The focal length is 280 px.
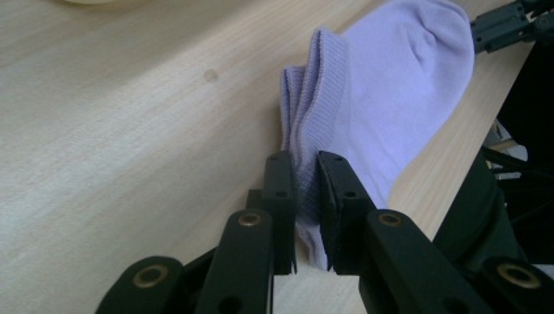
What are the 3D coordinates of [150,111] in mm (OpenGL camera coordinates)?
(-50, 18, -113)

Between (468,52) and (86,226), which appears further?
(468,52)

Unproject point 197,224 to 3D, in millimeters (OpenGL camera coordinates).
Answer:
(-32, -27, -114)

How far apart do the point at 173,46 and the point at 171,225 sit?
2.93 inches

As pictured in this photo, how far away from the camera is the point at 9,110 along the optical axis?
0.092m

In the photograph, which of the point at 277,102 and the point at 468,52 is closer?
the point at 277,102

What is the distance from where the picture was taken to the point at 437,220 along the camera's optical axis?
0.587 ft

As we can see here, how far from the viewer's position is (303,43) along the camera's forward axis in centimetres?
15.3

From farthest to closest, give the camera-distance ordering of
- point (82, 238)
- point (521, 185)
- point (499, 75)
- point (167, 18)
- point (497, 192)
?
point (521, 185) > point (497, 192) > point (499, 75) > point (167, 18) > point (82, 238)

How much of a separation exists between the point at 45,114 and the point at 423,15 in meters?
0.212

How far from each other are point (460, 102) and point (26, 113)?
10.01 inches

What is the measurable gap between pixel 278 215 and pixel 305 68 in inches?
2.76

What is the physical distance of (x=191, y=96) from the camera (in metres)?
0.121

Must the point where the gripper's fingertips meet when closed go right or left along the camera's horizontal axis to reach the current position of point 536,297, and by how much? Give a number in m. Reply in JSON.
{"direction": "right", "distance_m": 0.035}

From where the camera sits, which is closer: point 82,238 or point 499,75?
point 82,238

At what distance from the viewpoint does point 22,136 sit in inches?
3.66

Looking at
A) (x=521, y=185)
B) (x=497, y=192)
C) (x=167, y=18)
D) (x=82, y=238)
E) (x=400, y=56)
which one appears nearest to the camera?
(x=82, y=238)

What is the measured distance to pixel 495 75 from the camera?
0.806ft

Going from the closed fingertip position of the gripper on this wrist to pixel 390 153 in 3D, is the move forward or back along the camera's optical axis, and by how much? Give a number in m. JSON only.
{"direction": "forward", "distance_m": 0.049}

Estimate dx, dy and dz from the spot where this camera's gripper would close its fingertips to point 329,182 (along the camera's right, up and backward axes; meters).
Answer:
(0.006, 0.000, 0.029)

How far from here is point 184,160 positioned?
0.116 metres

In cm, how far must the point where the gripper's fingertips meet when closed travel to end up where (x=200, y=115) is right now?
5.0

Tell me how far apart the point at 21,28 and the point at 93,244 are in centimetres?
7.8

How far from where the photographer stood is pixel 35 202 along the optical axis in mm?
92

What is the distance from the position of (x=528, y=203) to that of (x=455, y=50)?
123.5 centimetres

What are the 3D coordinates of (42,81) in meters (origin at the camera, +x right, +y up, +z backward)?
(-0.081, 0.026, -0.098)

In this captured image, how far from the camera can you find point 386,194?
0.514 feet
